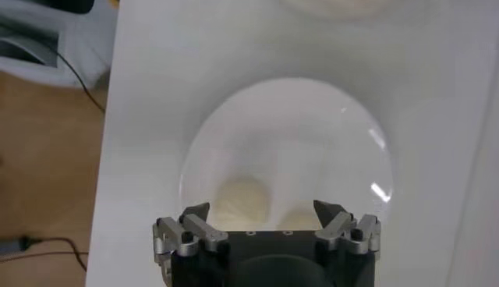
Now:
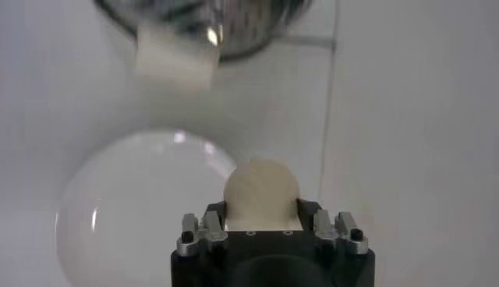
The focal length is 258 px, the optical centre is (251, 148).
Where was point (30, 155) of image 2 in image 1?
[155, 99]
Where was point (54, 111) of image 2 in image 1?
[181, 50]
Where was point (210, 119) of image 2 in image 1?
[349, 69]
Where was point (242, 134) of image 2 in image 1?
[386, 91]
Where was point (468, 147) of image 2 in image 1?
out of view
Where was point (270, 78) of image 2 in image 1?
[427, 18]
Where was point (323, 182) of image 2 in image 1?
[482, 162]
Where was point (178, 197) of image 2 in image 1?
[306, 162]
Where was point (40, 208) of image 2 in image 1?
[163, 159]
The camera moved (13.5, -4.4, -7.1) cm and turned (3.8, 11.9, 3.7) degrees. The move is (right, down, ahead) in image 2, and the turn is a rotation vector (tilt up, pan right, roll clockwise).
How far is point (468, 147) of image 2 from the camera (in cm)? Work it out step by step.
Same point in image 1: out of view, so can't triangulate
Depth ≈ 33.7 cm
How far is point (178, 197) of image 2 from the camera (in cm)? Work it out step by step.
Same point in image 1: (306, 162)
Lens distortion: small
With the camera's turn undone = (306, 162) rotated by (-3.8, -11.9, -3.7) degrees = (253, 177)
Shift in x = 253 - 178 = 75 px
Pixels from centre = 253 - 251 = 2 px
Depth = (focal length · move right - pixels from centre · move ahead) / shift = (258 · 13.5 - 2 · (-7.1)) / 75 = (3483 - (-14.2)) / 75 = 3497.2 / 75 = 46.6 cm
